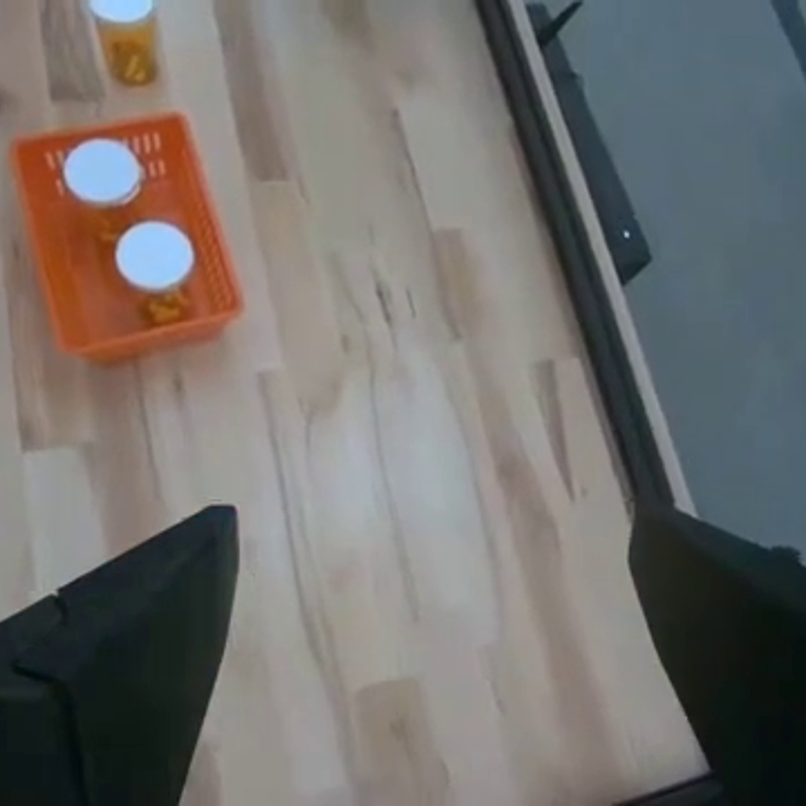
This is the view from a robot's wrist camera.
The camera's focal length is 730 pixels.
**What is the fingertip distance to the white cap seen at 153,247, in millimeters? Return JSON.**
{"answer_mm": 375}

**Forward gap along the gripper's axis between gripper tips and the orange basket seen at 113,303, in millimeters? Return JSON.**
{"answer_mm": 391}

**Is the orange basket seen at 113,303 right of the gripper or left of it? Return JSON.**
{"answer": "left"}

